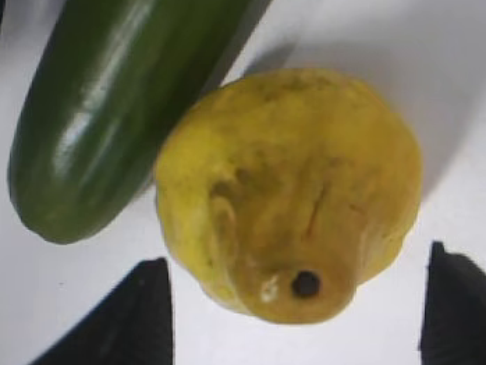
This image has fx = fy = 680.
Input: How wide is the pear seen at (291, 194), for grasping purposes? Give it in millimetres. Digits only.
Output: 66
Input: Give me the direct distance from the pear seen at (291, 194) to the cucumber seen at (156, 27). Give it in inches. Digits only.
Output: 2.7
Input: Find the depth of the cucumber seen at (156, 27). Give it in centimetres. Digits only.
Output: 18.5
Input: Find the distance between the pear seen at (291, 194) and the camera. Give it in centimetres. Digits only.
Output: 14.8
